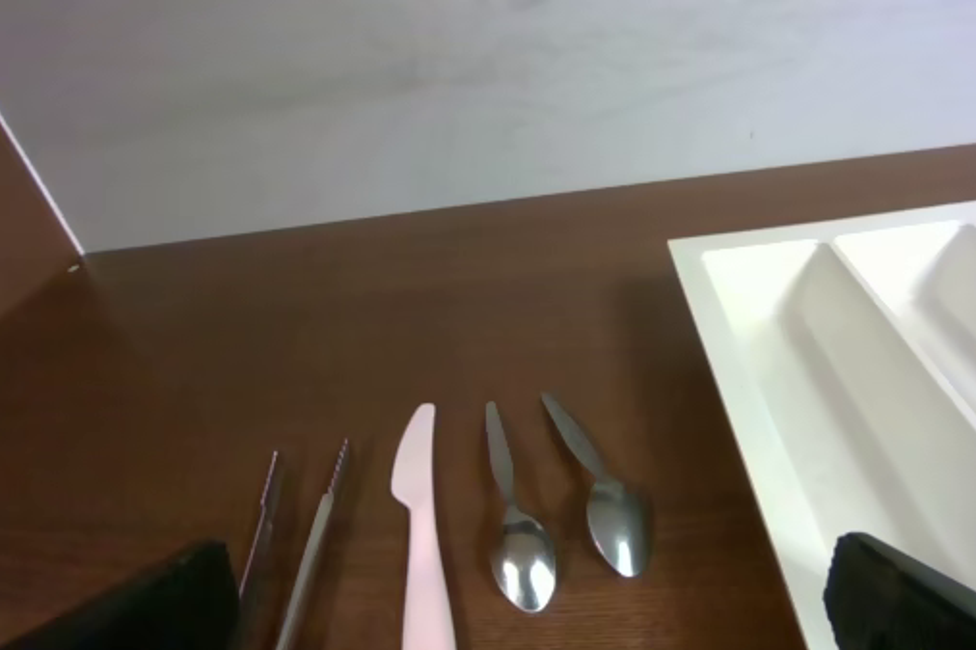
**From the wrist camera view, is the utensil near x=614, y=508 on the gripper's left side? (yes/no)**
No.

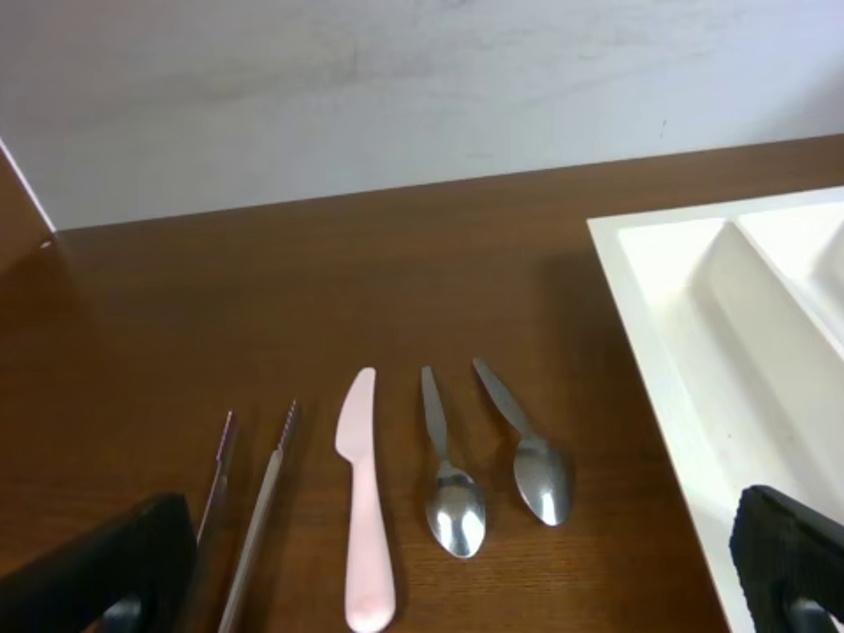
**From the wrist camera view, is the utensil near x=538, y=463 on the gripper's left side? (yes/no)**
No.

